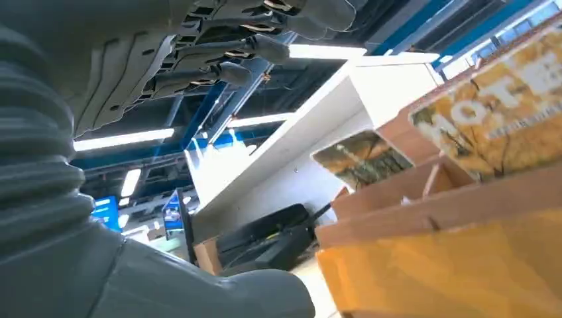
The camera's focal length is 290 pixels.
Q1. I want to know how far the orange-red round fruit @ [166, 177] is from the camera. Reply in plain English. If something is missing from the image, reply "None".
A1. None

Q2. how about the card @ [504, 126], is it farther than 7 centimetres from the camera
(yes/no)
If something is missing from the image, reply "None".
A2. Yes.

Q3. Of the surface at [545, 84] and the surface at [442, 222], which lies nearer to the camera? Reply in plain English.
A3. Comparing how far the surface at [545, 84] and the surface at [442, 222] are from the camera, the nearer is the surface at [545, 84].

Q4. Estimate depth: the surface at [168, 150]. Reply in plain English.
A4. In this image, the depth of the surface at [168, 150] is roughly 434.5 centimetres.

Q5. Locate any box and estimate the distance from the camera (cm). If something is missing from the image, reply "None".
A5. [458, 265], 12.1 centimetres

